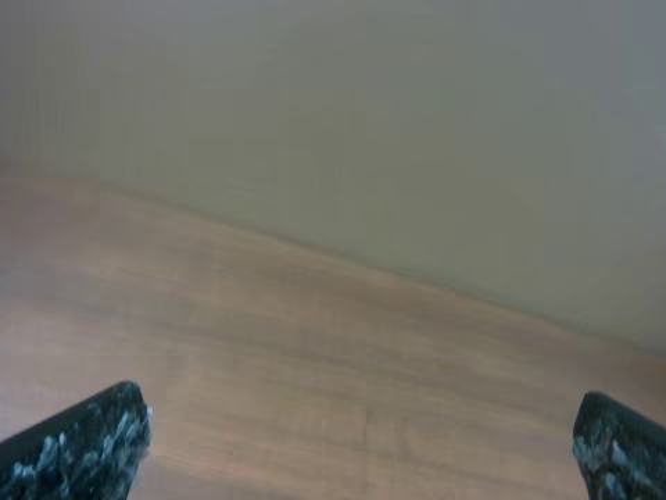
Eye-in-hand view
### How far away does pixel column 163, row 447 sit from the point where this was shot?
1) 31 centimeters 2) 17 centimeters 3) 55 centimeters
1)

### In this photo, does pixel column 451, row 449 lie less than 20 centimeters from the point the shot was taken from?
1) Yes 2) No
2)

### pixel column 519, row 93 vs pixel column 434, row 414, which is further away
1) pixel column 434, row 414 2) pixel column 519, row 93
2)

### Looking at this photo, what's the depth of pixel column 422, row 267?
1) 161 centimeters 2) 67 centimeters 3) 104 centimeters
2)

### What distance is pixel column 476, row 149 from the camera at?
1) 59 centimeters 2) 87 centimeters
1)

